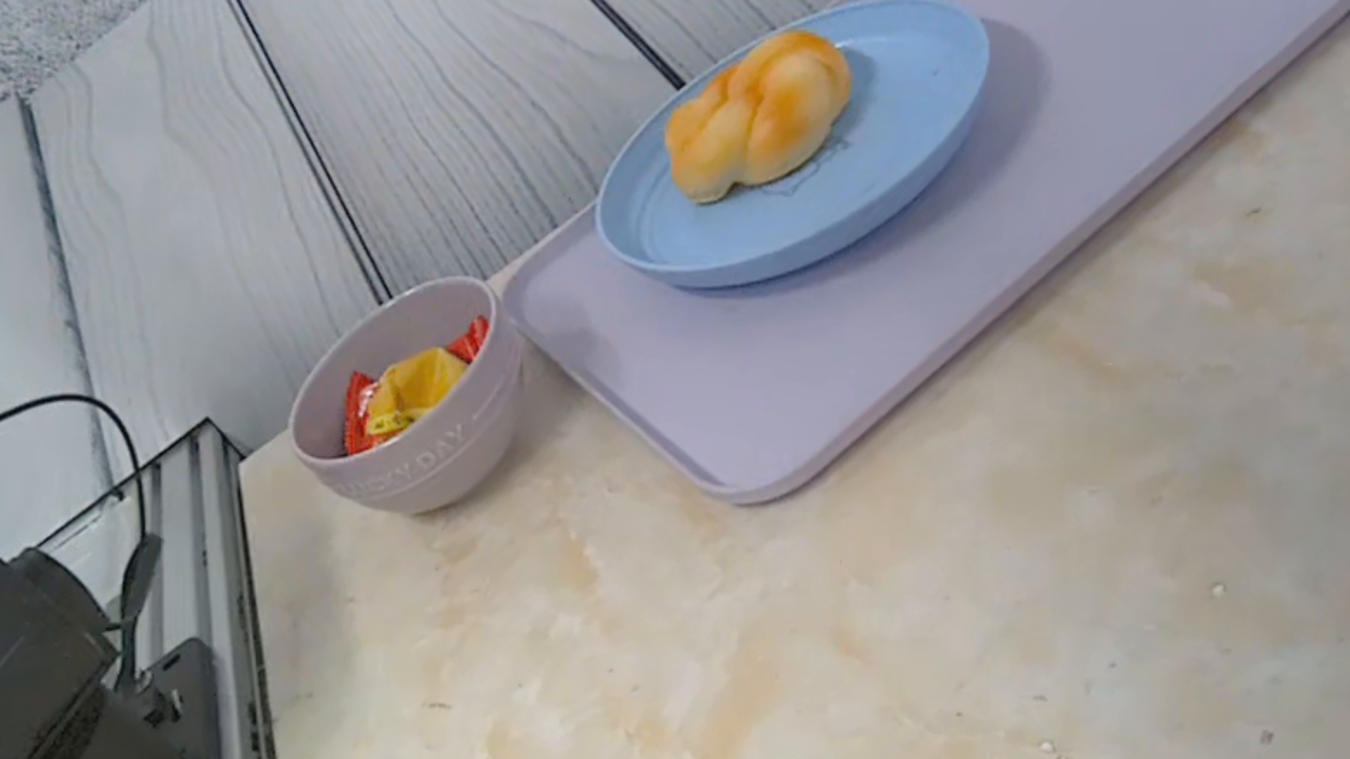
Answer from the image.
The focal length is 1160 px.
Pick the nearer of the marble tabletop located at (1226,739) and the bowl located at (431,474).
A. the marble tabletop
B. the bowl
A.
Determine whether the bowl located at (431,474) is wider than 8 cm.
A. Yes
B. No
A.
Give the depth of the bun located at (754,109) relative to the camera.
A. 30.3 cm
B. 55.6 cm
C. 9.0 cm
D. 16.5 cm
B.
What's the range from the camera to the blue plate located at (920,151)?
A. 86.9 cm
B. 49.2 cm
B.
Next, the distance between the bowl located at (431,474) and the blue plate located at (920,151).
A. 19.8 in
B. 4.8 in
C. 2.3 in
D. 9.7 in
D.
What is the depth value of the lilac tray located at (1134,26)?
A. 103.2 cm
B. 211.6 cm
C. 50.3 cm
C.
